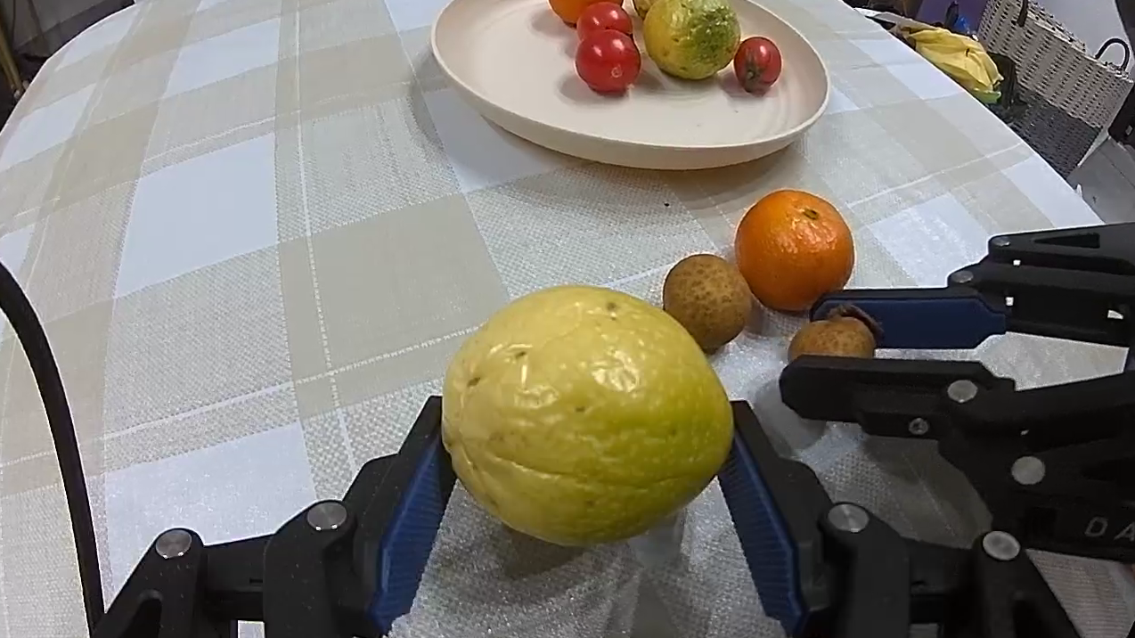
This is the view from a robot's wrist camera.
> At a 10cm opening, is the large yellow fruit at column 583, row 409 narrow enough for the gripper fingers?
Yes
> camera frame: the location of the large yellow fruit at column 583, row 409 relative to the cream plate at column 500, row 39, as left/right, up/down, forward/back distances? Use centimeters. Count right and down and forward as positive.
[+5.5, +17.0, -23.1]
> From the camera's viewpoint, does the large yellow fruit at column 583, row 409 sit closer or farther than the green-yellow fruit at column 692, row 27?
closer
